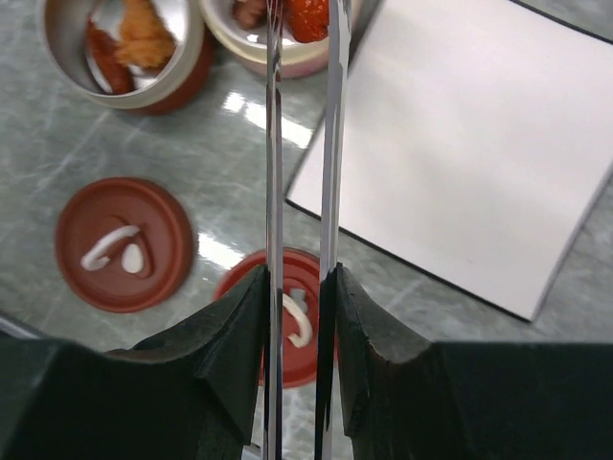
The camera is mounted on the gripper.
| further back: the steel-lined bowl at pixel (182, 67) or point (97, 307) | point (97, 307) |
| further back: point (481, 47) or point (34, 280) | point (34, 280) |
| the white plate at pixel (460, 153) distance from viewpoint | 29.4 centimetres |
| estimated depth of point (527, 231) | 29.0 centimetres |
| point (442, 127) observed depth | 29.3 centimetres |
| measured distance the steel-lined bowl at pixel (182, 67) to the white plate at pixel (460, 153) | 21.8 centimetres |
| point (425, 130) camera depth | 29.4 centimetres |
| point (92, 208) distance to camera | 31.3 centimetres |
